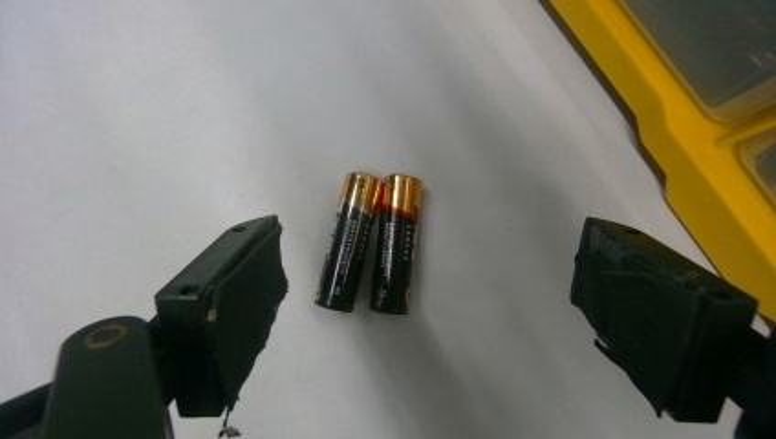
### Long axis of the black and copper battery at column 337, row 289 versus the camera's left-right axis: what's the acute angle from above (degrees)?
77 deg

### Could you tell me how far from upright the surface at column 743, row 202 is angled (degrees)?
78 deg

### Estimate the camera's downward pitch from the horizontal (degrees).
81 deg

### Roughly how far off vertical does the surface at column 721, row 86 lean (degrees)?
2 deg

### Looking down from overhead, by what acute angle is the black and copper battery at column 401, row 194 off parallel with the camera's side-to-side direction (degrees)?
83 deg

